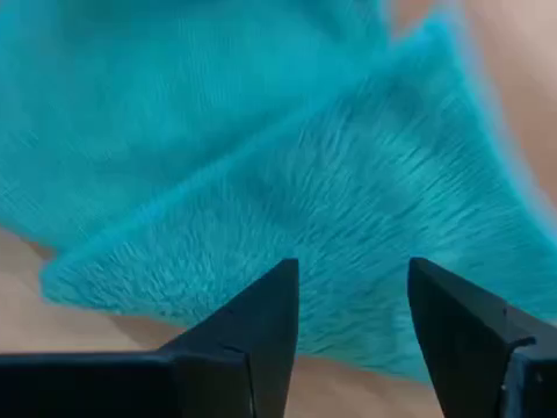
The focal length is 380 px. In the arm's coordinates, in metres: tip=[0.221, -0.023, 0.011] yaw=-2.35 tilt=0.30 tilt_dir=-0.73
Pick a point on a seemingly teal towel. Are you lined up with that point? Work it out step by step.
Seemingly teal towel: at (199, 139)
Spot straight below the gripper: (353, 261)
Offset right in the picture ≈ -0.051 m
Offset up in the picture ≈ 0.041 m
Picture right, in the arm's axes = (cos(yaw), sin(yaw)) = (cos(-2.35), sin(-2.35)) = (-0.703, -0.711)
Picture up, in the arm's axes = (-sin(yaw), cos(yaw)) = (0.711, -0.703)
Move = offset right × picture right + offset up × picture up = -0.051 × (-0.703, -0.711) + 0.041 × (0.711, -0.703) = (0.065, 0.007) m
Goal = tip + move = (0.221, -0.023) + (0.065, 0.007) = (0.286, -0.016) m
Distance to move = √(0.065² + 0.007²) = 0.065 m
Lined up (within 0.02 m)? 0.065 ≥ 0.02, so no
